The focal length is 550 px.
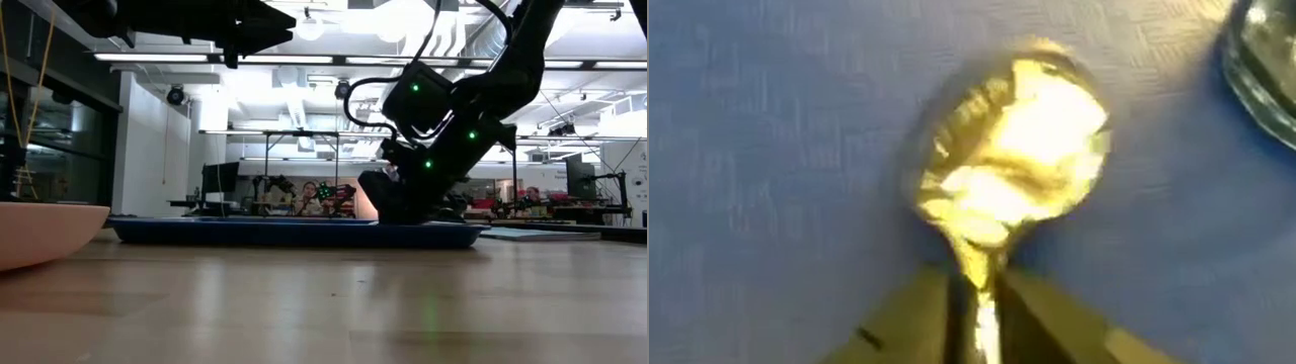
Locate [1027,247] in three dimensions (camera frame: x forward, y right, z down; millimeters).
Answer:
(119, 11, 14)

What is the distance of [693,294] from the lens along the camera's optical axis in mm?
109

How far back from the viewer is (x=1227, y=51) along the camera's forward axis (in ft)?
0.46

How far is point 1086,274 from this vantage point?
117 millimetres

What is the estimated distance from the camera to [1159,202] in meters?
0.13

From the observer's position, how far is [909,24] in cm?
14.8

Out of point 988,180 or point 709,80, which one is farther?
point 709,80

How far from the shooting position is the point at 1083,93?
11.7cm

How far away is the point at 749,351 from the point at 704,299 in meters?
0.01

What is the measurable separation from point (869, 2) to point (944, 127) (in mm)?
59

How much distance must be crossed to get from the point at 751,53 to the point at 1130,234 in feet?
0.34

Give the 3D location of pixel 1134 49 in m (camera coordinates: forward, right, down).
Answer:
(0.148, 0.042, -0.035)

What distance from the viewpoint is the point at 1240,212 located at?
0.415ft

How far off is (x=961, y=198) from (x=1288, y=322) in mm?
70

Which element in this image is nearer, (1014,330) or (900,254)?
(1014,330)

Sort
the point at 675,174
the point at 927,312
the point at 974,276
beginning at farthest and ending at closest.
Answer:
the point at 675,174 > the point at 974,276 > the point at 927,312

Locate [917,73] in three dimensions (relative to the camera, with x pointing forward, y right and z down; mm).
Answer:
(140, -14, -28)

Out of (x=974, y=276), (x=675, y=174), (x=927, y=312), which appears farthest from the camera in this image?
(x=675, y=174)

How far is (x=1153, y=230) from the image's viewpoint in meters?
0.12

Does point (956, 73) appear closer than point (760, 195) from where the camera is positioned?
No

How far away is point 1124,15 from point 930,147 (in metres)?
0.07

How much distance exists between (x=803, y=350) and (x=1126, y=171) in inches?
3.17

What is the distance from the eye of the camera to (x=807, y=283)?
0.11 meters
